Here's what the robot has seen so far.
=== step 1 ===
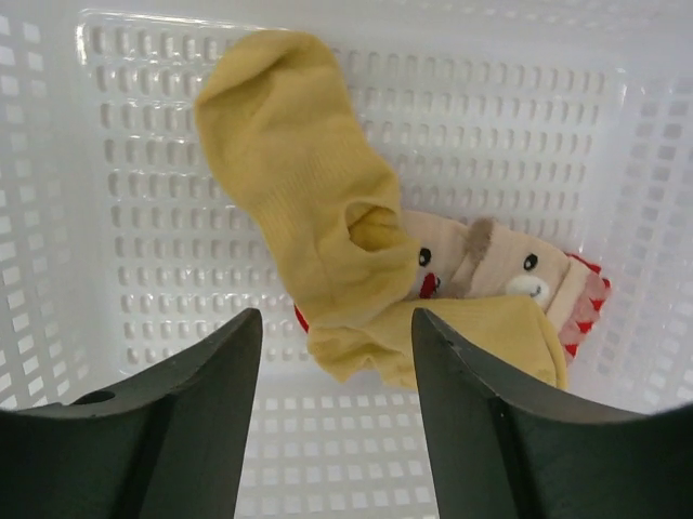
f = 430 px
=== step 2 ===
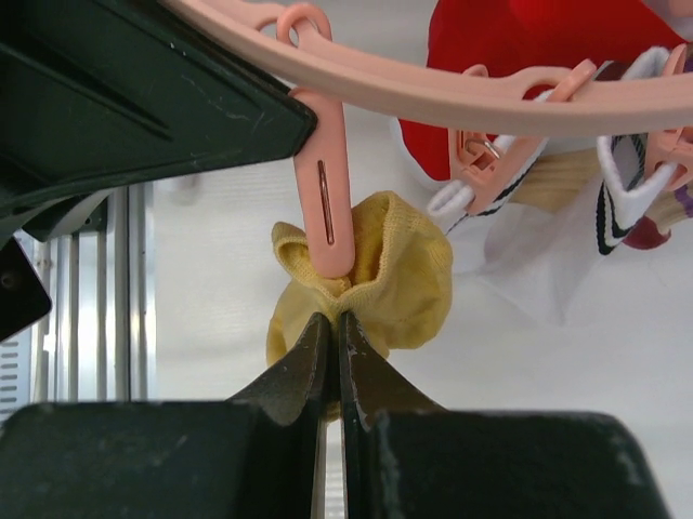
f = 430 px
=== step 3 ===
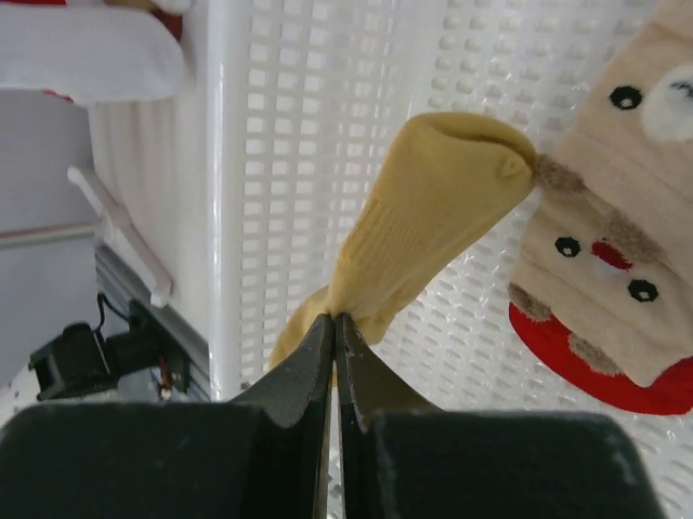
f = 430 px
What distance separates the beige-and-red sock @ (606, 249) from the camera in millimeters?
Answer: 158mm.
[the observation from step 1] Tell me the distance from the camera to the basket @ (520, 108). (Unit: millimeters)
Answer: 221mm.
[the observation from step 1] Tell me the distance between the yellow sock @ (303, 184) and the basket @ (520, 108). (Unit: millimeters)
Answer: 123mm.
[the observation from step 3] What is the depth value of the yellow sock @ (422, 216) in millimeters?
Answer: 139mm.
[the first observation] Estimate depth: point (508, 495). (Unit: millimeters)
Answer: 65mm.
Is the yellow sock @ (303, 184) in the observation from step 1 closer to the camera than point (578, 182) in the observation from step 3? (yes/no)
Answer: No.
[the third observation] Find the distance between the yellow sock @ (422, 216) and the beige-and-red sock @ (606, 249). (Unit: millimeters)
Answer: 76mm.
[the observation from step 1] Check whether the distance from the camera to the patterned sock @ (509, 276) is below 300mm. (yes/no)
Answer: Yes.
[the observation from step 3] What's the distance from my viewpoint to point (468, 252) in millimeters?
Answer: 229mm.
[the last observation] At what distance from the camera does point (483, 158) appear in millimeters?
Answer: 143mm.
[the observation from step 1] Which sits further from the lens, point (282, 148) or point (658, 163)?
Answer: Point (658, 163).
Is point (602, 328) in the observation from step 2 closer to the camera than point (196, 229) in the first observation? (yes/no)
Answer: No.
